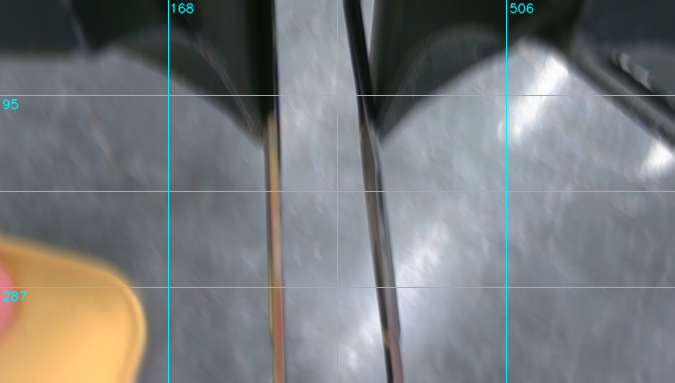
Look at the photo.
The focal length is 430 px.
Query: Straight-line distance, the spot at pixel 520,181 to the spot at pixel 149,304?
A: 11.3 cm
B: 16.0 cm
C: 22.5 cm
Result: C
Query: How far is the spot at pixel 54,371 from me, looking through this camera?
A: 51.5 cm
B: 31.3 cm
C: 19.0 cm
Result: C
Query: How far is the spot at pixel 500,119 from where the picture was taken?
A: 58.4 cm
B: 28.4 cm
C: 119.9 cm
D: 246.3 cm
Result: B
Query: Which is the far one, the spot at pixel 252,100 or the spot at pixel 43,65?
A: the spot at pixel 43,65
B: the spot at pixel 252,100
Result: A
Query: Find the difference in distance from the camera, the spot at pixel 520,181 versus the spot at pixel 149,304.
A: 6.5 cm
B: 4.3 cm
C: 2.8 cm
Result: A
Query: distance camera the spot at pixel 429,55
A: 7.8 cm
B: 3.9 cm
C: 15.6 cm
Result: A
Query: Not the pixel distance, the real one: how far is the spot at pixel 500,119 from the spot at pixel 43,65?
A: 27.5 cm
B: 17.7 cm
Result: A
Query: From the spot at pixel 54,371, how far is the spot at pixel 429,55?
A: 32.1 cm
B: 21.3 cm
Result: B
